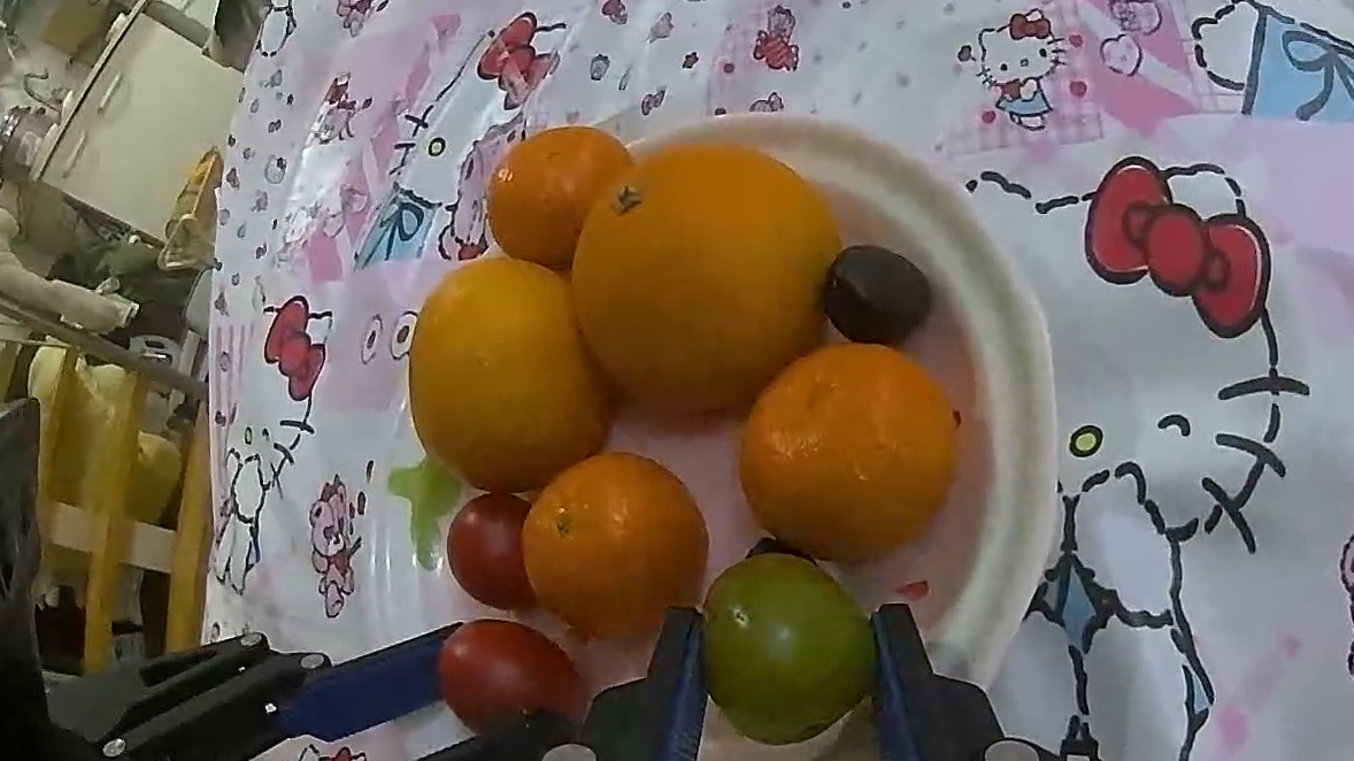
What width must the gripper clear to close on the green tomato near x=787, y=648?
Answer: It measures about 2.9 centimeters.
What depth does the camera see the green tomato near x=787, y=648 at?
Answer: Depth: 10.9 centimeters.
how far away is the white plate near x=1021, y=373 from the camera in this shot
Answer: The depth is 12.6 centimeters.
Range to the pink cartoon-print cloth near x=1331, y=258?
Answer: 10.8 centimeters, roughly.
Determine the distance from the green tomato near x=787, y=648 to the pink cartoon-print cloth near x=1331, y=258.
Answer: Looks like 13.1 centimeters.
